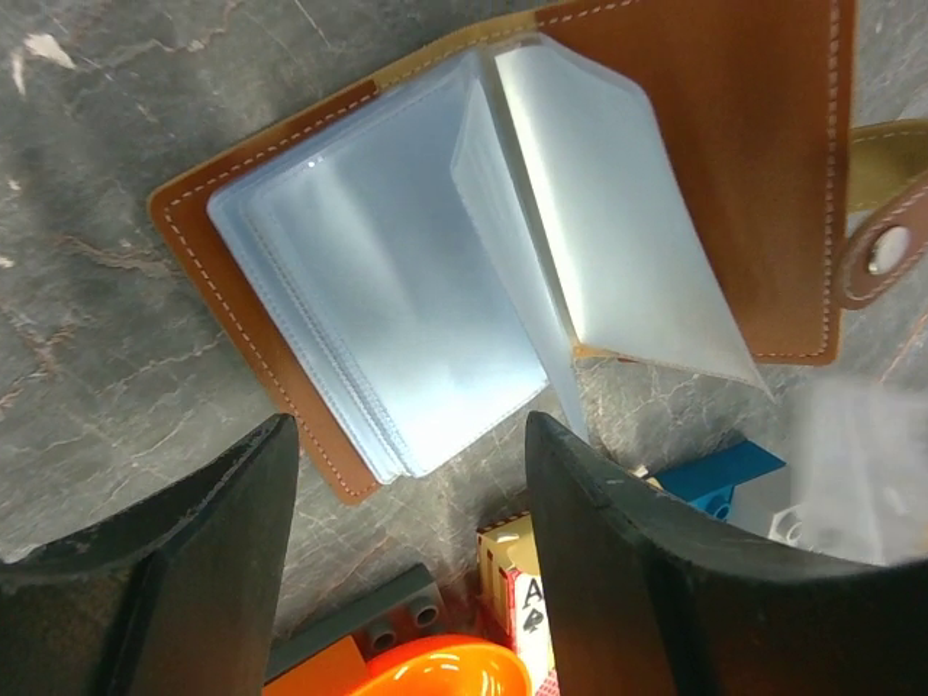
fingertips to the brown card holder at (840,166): 104 millimetres
